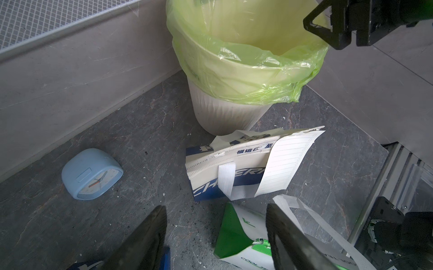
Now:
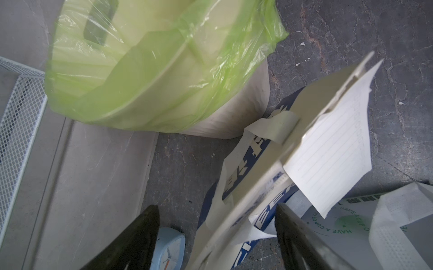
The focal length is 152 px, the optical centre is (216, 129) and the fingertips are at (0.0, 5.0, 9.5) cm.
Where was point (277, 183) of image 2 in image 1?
[264, 150]
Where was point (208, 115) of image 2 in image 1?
[237, 103]
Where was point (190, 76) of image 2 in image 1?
[262, 78]
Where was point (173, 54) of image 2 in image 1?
[270, 66]
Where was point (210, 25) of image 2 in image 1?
[288, 71]
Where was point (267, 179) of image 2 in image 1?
[265, 142]
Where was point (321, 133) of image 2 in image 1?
[290, 143]
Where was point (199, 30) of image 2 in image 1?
[285, 69]
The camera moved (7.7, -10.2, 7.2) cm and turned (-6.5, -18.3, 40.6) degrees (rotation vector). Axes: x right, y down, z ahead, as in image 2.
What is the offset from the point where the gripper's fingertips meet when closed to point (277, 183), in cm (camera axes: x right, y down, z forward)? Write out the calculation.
In image 1: (264, 150)
Lens distortion: small
With the camera's turn undone = (264, 150) rotated by (6.5, 18.3, -40.6) degrees = (318, 75)
Disparity in y = 75 - 183 = -108 px
Pixels from centre = 75 - 129 = -54 px
Depth = (focal length * move down - pixels from centre * move ahead) / disparity = (152 * (-10.2) - (-54) * 7.2) / (-108) = (-1550.4 - (-388.8)) / (-108) = -1161.6 / (-108) = 10.8 cm
Right of the camera ≈ 4.4 cm
Down from the camera ≈ 3.6 cm
From the fingertips = (right, down, depth) - fingertips = (4.4, 3.6, 10.8) - (0.0, 5.0, 9.5) = (4.4, -1.4, 1.3) cm
Between the fingers? no
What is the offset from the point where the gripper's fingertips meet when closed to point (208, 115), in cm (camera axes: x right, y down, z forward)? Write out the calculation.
In image 1: (237, 103)
Lens distortion: small
With the camera's turn undone = (237, 103) rotated by (6.5, 18.3, -40.6) degrees = (256, 57)
Disparity in y = 57 - 115 = -58 px
Pixels from centre = 57 - 129 = -72 px
Depth = (focal length * move down - pixels from centre * move ahead) / disparity = (152 * (-10.2) - (-72) * 7.2) / (-58) = (-1550.4 - (-518.4)) / (-58) = -1032 / (-58) = 17.8 cm
Right of the camera = (x - centre x) * depth / focal length = (208 - 216) * 17.8 / 152 = -0.9 cm
Down from the camera = (y - centre y) * depth / focal length = (115 - 129) * 17.8 / 152 = -1.6 cm
From the fingertips = (right, down, depth) - fingertips = (-0.9, -1.6, 17.8) - (0.0, 5.0, 9.5) = (-0.9, -6.6, 8.3) cm
Between the fingers? no
